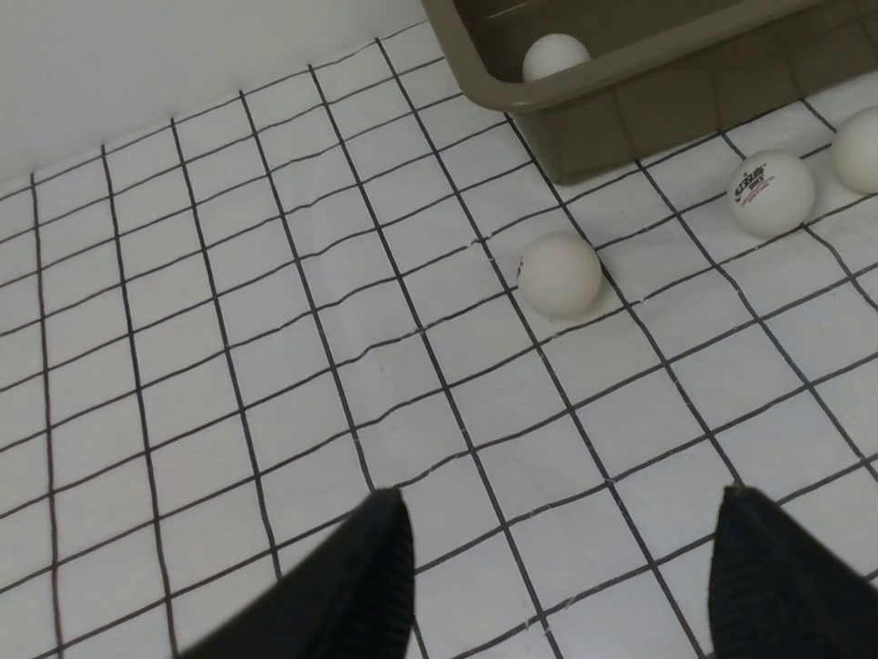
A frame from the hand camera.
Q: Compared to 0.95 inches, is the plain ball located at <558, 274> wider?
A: yep
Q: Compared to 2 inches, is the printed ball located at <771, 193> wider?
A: nope
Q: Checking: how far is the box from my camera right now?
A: 16.3 inches
